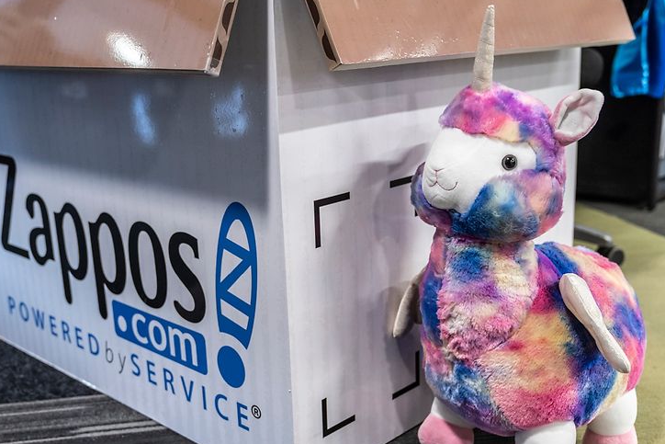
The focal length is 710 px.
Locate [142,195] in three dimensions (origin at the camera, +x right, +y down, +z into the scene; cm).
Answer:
(-27, -4, 102)

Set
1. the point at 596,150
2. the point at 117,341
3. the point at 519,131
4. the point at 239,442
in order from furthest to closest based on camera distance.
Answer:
1. the point at 596,150
2. the point at 117,341
3. the point at 239,442
4. the point at 519,131

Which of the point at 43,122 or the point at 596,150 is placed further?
the point at 596,150

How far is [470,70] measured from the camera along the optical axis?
105cm

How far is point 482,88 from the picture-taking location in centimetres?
83

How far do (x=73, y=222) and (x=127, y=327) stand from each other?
20cm

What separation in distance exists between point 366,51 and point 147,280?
19.4 inches

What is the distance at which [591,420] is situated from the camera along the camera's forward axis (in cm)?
89

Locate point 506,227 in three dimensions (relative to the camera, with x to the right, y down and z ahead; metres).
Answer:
(0.20, 0.01, 0.81)

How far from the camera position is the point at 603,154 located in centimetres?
234

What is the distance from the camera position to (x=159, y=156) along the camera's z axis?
973 mm

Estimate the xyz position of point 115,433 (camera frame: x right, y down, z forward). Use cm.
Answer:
(-33, 32, 107)

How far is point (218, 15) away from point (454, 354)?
47 cm

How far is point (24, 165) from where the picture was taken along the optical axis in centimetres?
122

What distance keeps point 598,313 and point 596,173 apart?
168 cm

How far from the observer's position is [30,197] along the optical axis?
4.01 feet

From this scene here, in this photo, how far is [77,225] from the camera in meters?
1.14

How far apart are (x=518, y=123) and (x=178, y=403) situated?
624mm

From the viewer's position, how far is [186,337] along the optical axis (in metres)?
1.00

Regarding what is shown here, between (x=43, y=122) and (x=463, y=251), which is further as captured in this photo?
(x=43, y=122)

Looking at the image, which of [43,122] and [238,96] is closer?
[238,96]

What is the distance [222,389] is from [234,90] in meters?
0.40

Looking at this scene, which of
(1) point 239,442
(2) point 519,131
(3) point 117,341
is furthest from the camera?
(3) point 117,341
